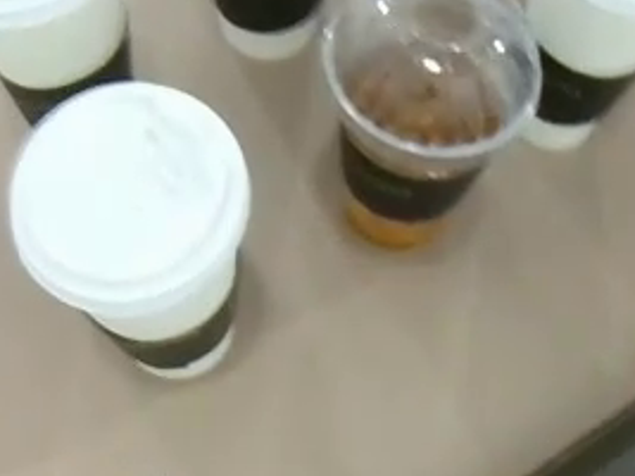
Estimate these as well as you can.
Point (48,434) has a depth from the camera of 43.0 centimetres.
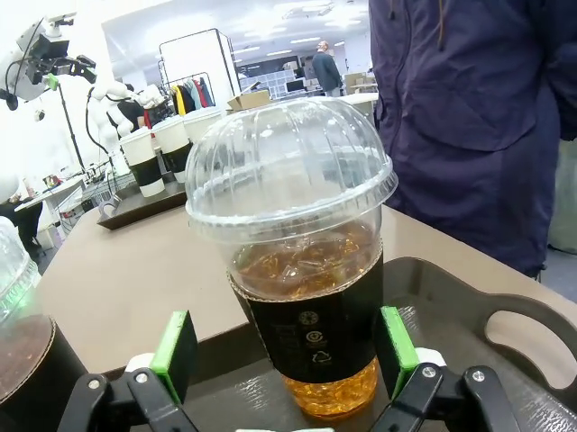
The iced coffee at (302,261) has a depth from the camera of 11.5 centimetres.
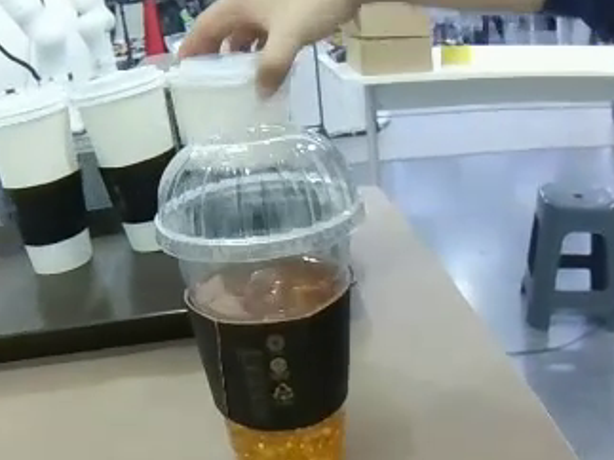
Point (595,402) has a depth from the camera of 176.5 centimetres.
